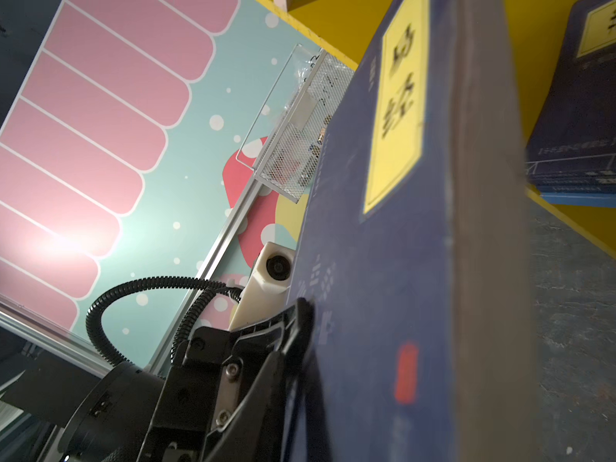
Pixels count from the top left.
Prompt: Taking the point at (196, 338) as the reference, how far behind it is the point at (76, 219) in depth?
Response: 0.430 m.

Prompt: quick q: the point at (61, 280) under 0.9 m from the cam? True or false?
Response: True.

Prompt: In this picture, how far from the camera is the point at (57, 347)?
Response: 0.589 m.

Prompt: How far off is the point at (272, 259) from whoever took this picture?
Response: 0.207 m.

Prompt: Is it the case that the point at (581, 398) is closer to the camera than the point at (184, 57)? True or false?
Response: True.

